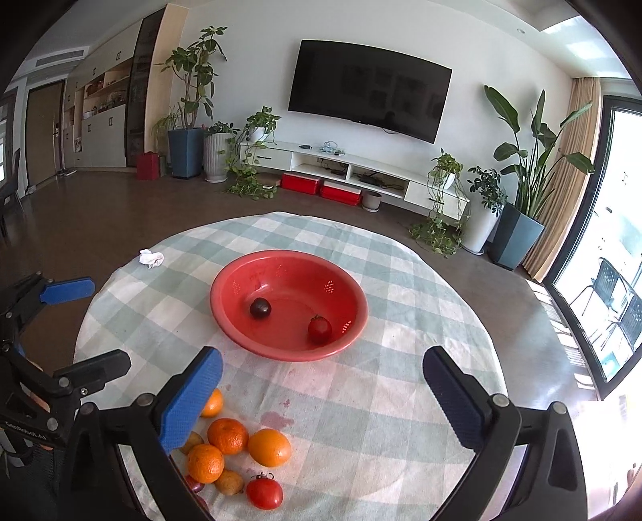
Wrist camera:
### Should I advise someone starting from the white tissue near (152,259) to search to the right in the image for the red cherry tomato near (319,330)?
yes

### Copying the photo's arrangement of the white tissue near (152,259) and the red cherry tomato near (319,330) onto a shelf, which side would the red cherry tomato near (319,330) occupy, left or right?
right

